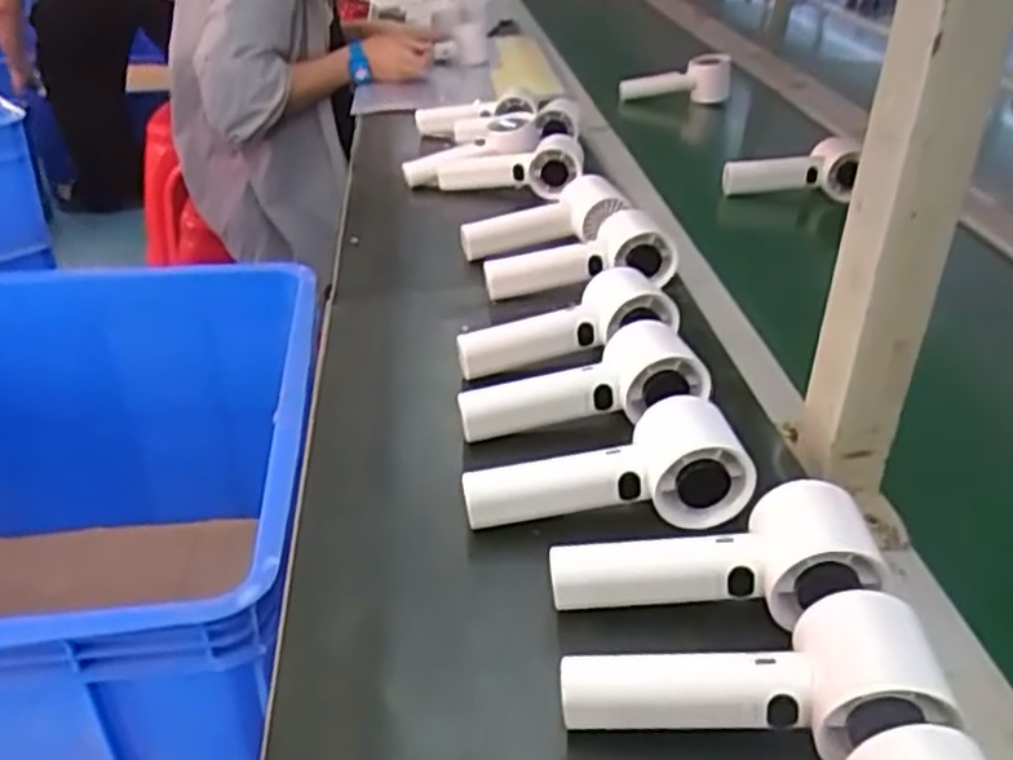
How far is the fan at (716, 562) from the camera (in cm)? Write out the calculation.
Edges: (558, 610), (867, 524)
Actual span ~ 16.1 cm
Span in the image = sqrt((867 - 558)**2 + (610 - 524)**2) = 321 px
Focal length ~ 890 px
Depth = focal length * actual span / span in the image = 890 * 16.1 / 321 = 44.6 cm
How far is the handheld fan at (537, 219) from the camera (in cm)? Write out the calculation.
Edges: (466, 257), (621, 193)
Actual span ~ 15.6 cm
Span in the image = sqrt((621 - 466)**2 + (257 - 193)**2) = 168 px
Depth = focal length * actual span / span in the image = 890 * 15.6 / 168 = 82.6 cm
